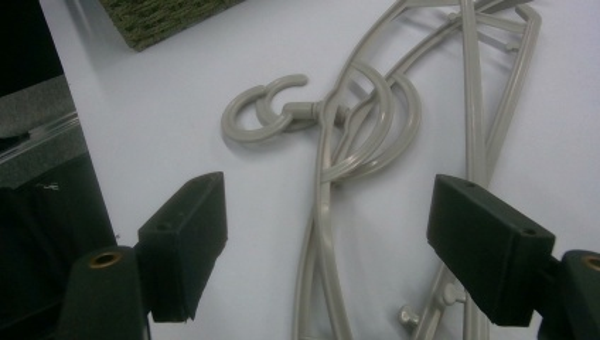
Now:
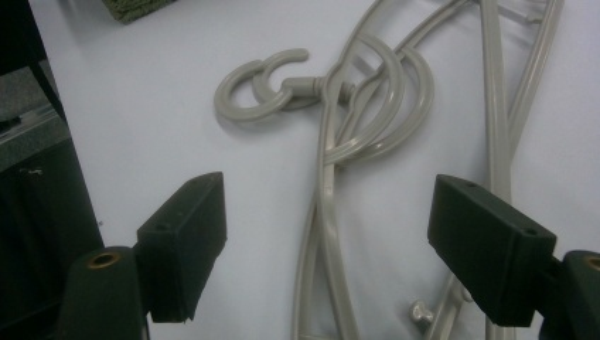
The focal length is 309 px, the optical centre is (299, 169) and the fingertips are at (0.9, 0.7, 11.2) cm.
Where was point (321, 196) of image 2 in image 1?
[319, 211]
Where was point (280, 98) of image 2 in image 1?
[282, 121]
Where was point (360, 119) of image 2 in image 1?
[355, 139]
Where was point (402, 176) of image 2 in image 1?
[393, 192]
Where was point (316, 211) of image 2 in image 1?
[313, 225]
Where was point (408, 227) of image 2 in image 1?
[398, 238]
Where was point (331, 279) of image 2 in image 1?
[327, 286]
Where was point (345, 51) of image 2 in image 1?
[341, 77]
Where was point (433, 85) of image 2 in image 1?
[421, 108]
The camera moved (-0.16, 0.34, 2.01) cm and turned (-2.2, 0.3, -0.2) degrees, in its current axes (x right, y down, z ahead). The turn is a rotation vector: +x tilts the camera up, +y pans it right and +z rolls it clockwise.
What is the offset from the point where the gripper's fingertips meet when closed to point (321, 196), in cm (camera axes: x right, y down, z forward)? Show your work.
Same point in image 1: (319, 211)
Lens distortion: small
Without the rotation = (319, 211) rotated by (2.2, -0.3, 0.2) degrees = (317, 199)
Parallax in x = 317 − 321 = -4 px, too small to triangulate
Depth by eye ≈ 17.9 cm
Right of the camera = (x − centre x) × depth ÷ focal length = (321 − 299) × 17.9 ÷ 309 = 1.3 cm
Down from the camera = (y − centre y) × depth ÷ focal length = (196 − 169) × 17.9 ÷ 309 = 1.6 cm
From the fingertips = (right, down, depth) − fingertips = (1.3, 1.6, 17.9) − (0.9, 0.7, 11.2) = (0.4, 0.9, 6.7) cm
Is that point where the fingertips would close? no
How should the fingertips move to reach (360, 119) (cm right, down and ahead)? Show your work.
Same point in image 1: (355, 139)
Lens distortion: small
Without the rotation = (355, 139) rotated by (2.2, -0.3, 0.2) degrees = (354, 127)
Parallax in y = 127 − 119 = 8 px, too small to triangulate
Depth by eye ≈ 21.7 cm
Right of the camera = (x − centre x) × depth ÷ focal length = (360 − 299) × 21.7 ÷ 309 = 4.3 cm
Down from the camera = (y − centre y) × depth ÷ focal length = (119 − 169) × 21.7 ÷ 309 = -3.5 cm
From the fingertips = (right, down, depth) − fingertips = (4.3, -3.5, 21.7) − (0.9, 0.7, 11.2) = (3.4, -4.2, 10.5) cm
Is that point where the fingertips would close? no
